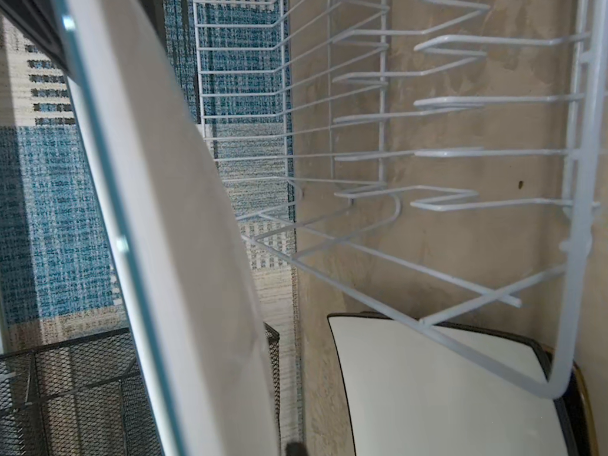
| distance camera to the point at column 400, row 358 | 31.9 cm. |
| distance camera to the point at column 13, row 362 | 40.8 cm. |
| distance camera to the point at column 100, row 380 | 48.7 cm. |
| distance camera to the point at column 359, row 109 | 39.9 cm. |
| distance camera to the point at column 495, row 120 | 27.3 cm. |
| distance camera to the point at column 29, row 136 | 43.7 cm. |
